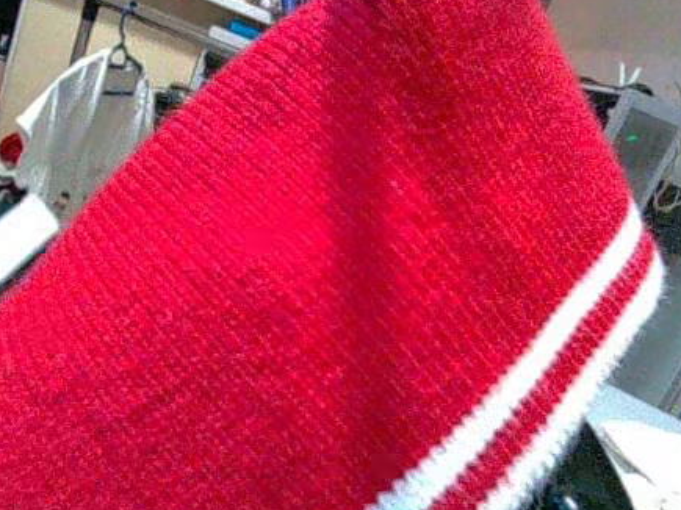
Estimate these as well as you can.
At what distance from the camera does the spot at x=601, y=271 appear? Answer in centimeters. approximately 6.6 centimeters
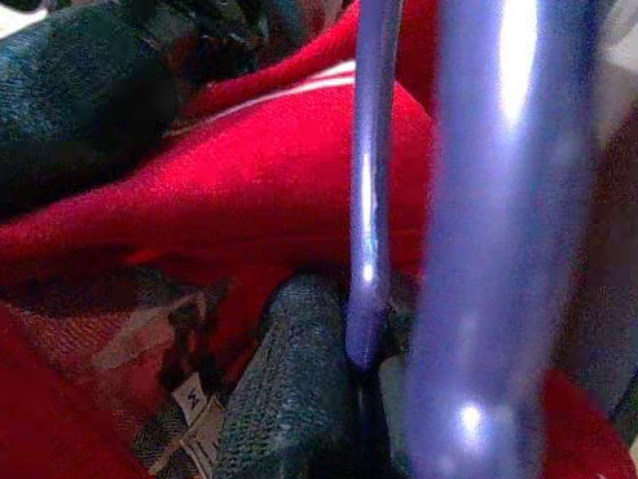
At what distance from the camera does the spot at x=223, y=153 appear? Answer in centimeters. approximately 9.1 centimeters
